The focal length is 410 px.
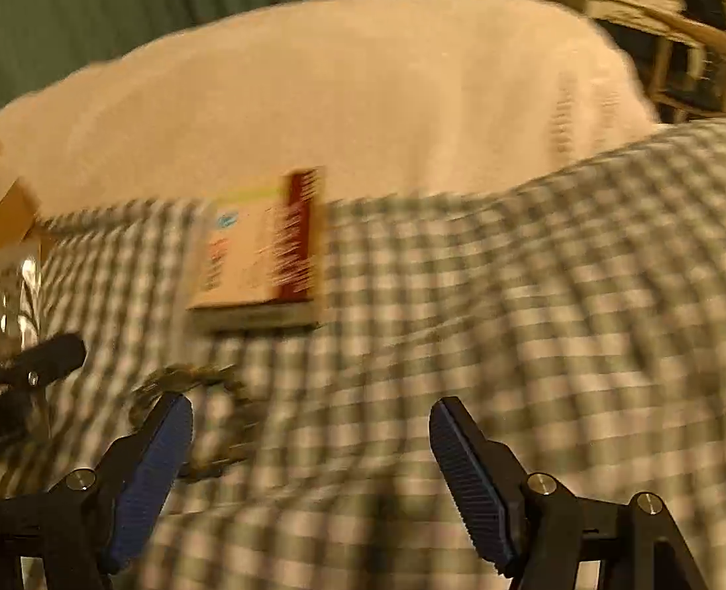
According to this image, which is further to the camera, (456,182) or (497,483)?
(456,182)

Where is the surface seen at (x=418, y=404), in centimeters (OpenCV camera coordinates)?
(2.7, 5.1, 18.6)

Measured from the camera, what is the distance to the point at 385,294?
0.790ft

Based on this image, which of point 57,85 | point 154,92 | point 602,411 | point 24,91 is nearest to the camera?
point 602,411

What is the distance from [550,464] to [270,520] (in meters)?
0.11

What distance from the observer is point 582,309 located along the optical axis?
6.73 inches

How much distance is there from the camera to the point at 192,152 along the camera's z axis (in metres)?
0.31

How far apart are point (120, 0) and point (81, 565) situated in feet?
6.71

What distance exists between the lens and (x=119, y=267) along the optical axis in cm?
25.7

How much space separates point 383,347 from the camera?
22.5 centimetres

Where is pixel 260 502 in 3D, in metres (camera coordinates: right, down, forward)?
(-0.041, 0.087, 0.151)

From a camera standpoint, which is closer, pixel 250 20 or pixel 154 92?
pixel 154 92

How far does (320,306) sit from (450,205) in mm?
114

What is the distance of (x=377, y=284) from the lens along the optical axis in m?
0.24

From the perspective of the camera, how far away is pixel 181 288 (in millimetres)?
254

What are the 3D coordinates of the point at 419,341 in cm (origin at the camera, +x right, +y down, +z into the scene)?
(3.1, 2.5, 21.8)

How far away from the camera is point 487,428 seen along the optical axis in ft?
0.51

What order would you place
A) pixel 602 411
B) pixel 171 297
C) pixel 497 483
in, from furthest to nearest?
pixel 171 297 > pixel 602 411 > pixel 497 483

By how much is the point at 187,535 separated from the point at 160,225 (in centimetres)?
22.0

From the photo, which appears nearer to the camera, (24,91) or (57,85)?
(57,85)

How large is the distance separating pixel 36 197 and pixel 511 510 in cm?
46.1

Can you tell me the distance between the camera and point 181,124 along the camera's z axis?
318 millimetres

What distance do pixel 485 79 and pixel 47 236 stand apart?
426 mm
